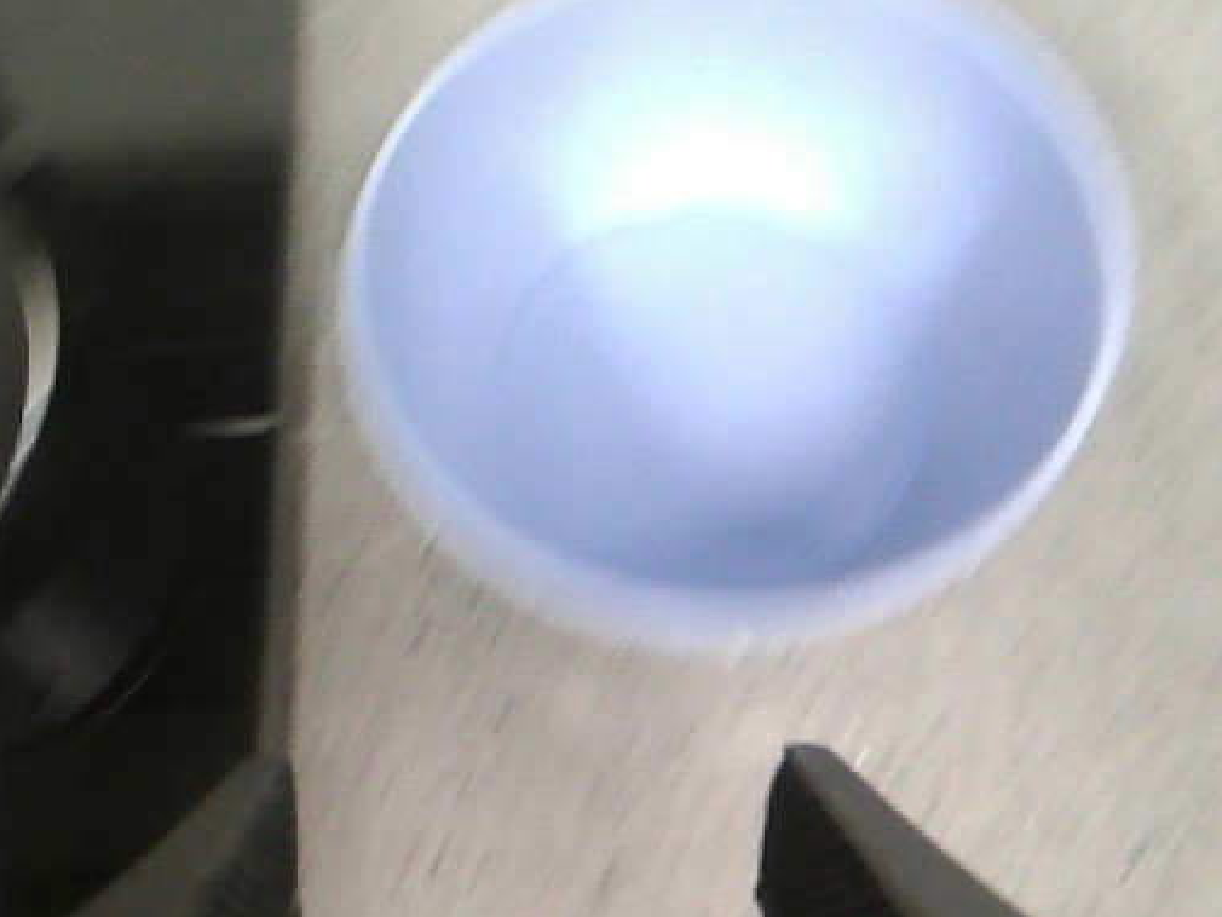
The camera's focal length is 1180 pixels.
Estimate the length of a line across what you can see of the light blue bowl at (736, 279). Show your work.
True size ≈ 15.3 cm
Opposite edges: (344, 302), (1128, 302)
Apparent size = 1128 - 344 = 784 px
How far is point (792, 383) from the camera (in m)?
0.293
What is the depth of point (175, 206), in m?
0.336
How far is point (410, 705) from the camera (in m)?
0.282
